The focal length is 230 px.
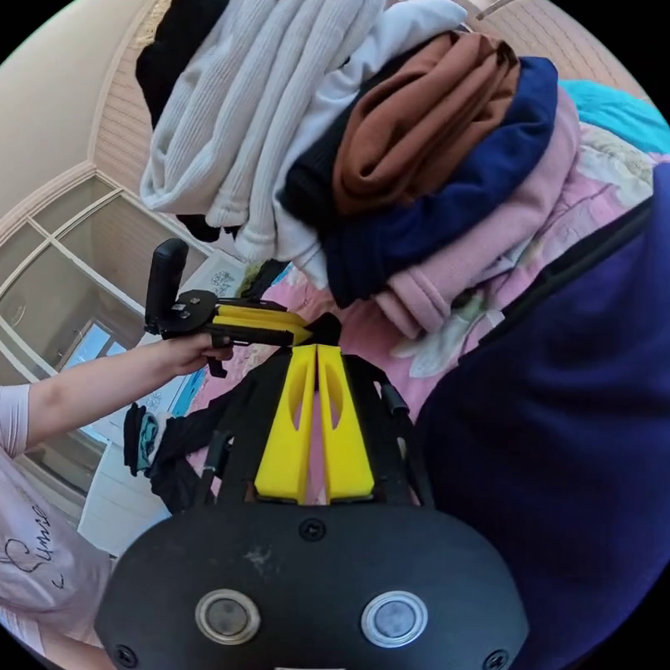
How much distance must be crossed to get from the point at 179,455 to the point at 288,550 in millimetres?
705

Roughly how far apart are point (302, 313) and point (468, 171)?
355 mm

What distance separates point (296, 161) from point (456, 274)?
0.355ft

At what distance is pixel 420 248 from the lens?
4.76 inches

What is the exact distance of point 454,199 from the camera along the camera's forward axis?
107mm

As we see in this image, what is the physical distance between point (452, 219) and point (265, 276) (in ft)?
3.491

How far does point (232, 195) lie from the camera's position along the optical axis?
11.6cm

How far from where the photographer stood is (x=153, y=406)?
3.940 feet

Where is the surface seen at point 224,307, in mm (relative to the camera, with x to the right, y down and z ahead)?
(-120, -31, 235)

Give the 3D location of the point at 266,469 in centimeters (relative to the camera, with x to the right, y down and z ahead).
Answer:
(-2.0, 3.9, 6.0)

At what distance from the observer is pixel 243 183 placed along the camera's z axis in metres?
0.113

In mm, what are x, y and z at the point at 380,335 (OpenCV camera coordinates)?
(43, 0, 219)

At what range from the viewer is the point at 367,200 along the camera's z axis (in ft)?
0.360

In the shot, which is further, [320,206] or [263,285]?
[263,285]

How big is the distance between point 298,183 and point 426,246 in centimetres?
7.7

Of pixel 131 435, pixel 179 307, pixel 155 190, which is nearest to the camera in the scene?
pixel 155 190

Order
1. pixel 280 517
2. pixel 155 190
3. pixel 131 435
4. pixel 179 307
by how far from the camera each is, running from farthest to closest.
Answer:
pixel 131 435 > pixel 179 307 > pixel 155 190 > pixel 280 517

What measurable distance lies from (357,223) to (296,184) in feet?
0.129

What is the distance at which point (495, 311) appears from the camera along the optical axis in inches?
5.37

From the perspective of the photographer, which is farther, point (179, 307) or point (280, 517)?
point (179, 307)

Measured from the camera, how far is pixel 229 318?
0.232m

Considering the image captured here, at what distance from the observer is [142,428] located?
74.8 centimetres

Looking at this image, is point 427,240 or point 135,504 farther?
point 135,504
